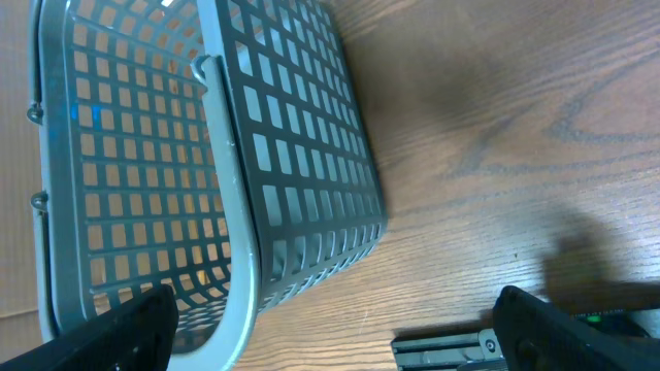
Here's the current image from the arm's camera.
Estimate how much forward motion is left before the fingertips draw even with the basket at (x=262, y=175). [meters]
About 0.105 m.
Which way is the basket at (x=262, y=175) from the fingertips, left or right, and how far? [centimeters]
About 4.0 cm left.
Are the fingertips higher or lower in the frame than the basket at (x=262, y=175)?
The fingertips are lower in the frame.
